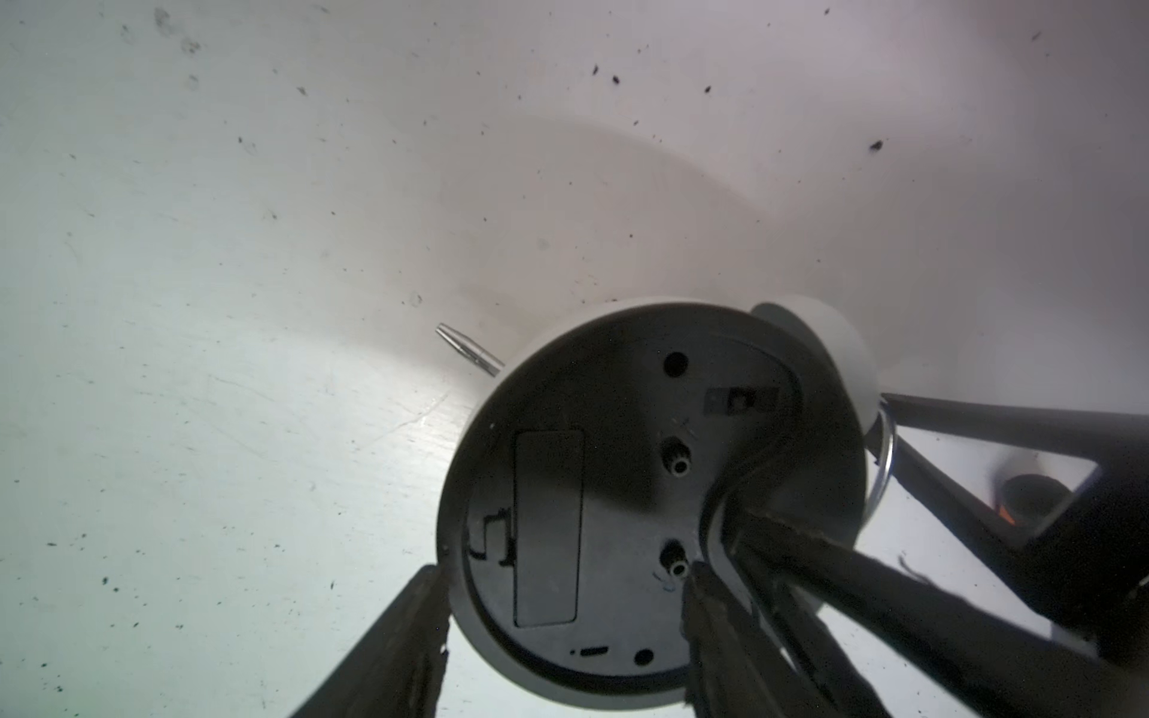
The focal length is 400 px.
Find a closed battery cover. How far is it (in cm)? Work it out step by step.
Location: (546, 528)
Endpoints: (515, 527), (581, 529)
Size in the image = √((581 - 515)² + (529 - 527)²) = 66 px
Actual size ≈ 1.7 cm
Depth = focal length · actual size / size in the image = 400 · 1.7 / 66 = 10.3 cm
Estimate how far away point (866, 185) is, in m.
0.144
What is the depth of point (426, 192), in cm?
12.6
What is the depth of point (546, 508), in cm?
10.0
